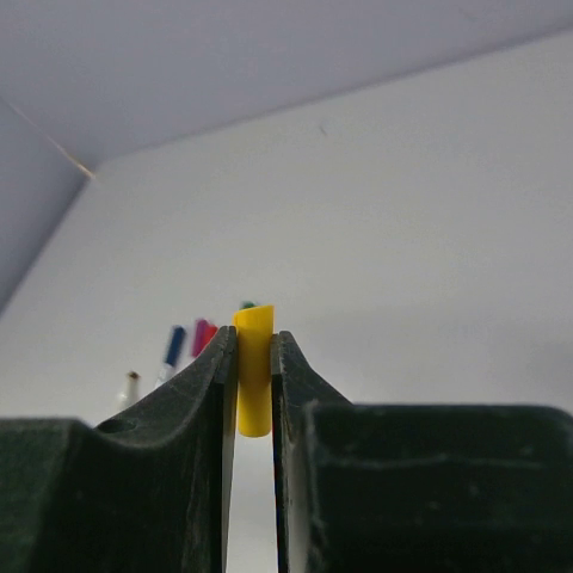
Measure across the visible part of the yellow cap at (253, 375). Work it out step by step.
True span ≈ 4.1 cm
Opposite edges: (253, 307), (253, 436)
Apparent span = 436 - 307 = 129 px
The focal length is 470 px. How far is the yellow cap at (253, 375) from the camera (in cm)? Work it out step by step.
Distance = focal length · true span / apparent span = 470 · 4.1 / 129 = 14.9 cm
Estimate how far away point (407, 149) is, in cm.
46.4
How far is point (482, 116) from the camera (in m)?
0.439
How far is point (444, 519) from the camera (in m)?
0.030
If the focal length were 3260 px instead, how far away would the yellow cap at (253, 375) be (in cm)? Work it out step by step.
Distance = focal length · true span / apparent span = 3260 · 4.1 / 129 = 103.6 cm
